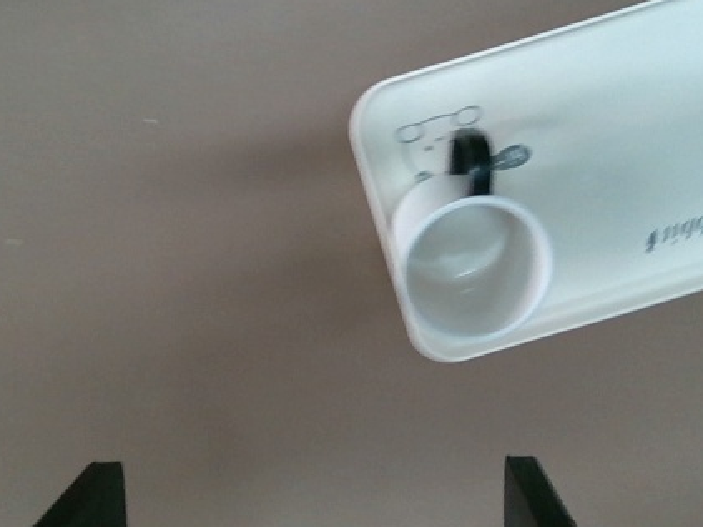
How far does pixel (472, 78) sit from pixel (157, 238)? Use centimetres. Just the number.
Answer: 24.6
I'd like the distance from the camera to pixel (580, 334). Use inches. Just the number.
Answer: 19.9
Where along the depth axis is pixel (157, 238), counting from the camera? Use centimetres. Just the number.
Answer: 45.7
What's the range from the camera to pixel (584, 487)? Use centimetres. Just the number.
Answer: 55.9
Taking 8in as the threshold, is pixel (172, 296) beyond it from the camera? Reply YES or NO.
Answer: YES
